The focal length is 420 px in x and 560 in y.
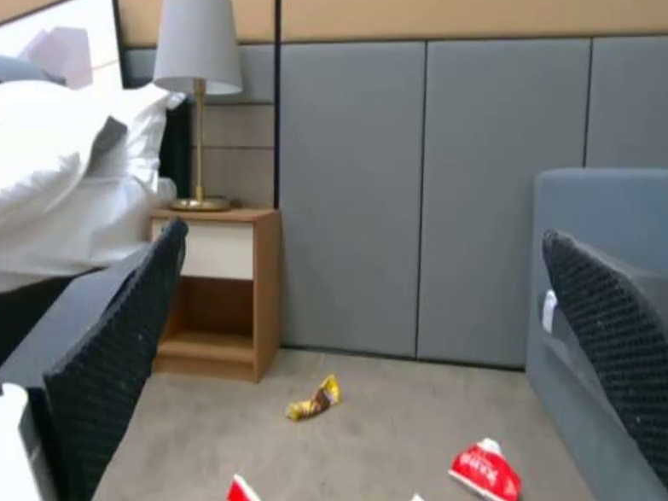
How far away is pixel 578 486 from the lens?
92.8cm

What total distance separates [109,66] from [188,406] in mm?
1031

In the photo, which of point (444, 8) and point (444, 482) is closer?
point (444, 482)

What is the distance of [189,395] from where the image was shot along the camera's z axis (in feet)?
4.170

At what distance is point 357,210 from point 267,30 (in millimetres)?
605

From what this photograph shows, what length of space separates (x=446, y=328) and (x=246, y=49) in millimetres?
1087

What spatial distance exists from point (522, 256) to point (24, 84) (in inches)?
63.62

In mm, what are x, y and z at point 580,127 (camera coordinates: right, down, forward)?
(840, -314, 1398)

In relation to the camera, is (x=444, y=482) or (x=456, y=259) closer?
(x=444, y=482)

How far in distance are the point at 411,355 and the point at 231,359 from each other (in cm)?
66.8

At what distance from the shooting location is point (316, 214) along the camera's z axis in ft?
5.187

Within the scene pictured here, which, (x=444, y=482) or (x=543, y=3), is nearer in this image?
(x=444, y=482)

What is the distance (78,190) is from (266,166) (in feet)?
2.141

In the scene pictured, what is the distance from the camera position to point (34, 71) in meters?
1.459

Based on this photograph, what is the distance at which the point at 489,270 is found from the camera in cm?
149.4

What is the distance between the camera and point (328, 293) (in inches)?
63.47

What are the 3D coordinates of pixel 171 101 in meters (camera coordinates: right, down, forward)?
(-0.611, -0.420, 1.563)

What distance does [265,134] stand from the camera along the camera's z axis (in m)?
1.576

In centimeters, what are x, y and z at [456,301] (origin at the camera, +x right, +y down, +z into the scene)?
(45.3, 14.2, 152.9)

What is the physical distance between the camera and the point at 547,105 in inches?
55.41

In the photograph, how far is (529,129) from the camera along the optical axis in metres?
1.423
